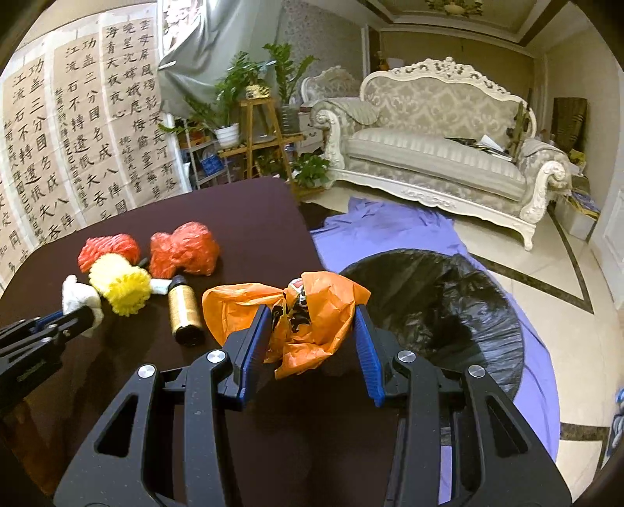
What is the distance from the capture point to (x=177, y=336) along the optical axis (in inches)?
5.81

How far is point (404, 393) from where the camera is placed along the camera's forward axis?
0.061 meters

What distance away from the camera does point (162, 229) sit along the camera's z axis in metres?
0.302

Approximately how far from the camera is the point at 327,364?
0.147m

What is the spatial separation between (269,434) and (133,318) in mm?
165

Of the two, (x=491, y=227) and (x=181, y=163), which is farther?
(x=491, y=227)

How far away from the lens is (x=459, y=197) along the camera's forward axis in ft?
4.190

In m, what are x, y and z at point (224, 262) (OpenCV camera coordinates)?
(-0.091, 0.010, 0.235)

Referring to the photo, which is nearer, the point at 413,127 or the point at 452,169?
the point at 452,169

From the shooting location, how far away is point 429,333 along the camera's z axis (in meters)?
0.356

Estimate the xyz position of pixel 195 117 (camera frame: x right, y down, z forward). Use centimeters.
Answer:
(-68.8, -79.1, 112.5)

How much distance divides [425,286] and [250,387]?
0.339 metres

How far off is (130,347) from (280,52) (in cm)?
148.0

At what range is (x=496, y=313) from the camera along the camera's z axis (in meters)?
0.248

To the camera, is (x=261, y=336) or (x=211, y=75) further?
(x=211, y=75)

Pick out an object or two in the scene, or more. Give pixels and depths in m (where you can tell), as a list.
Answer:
- calligraphy panels (78, 129)
- dark table (242, 218): 0.306 m
- black bin bag (449, 304): 0.318 m
- crumpled orange plastic bag (308, 312): 0.112 m
- purple cloth (390, 226): 1.360 m

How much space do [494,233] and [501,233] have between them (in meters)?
0.068

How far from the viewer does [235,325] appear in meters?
0.116
